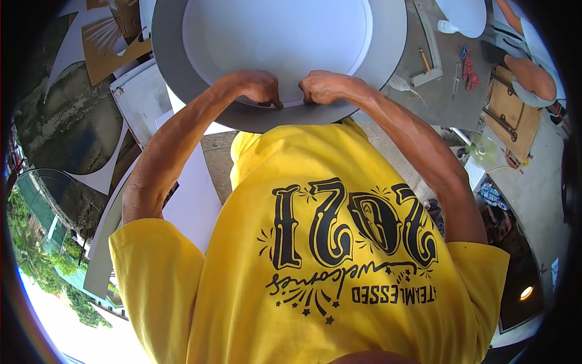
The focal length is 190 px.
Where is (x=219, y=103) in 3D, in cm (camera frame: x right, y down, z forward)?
(-10.8, -11.4, 24.7)

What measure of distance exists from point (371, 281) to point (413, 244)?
70 mm

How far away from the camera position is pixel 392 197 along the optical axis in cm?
19.8

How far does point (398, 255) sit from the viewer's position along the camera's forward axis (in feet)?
0.502

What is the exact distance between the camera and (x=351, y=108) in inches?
13.13

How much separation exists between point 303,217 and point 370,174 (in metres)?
0.111

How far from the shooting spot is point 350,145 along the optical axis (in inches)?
10.20

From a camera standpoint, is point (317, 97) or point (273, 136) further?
point (317, 97)

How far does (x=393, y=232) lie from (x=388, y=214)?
0.079ft

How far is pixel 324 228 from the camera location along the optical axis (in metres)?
0.173

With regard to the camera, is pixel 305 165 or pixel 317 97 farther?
pixel 317 97

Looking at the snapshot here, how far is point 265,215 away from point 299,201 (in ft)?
0.122

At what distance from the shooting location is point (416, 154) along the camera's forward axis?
236 millimetres

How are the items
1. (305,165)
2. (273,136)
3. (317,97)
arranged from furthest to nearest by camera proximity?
(317,97) > (273,136) > (305,165)

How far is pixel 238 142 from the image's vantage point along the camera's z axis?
1.403 feet

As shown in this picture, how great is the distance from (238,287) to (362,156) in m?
0.216

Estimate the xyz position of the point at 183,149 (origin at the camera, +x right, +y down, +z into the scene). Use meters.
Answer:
(-0.150, -0.044, 0.225)

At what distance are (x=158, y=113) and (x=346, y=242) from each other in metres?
1.252

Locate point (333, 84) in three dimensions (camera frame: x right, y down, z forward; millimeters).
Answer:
(69, -159, 275)

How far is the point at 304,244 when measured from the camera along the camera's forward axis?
0.547 ft

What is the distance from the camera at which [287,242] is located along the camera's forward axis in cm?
16.6

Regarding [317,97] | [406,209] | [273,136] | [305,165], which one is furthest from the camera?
[317,97]

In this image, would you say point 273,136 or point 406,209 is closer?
point 406,209
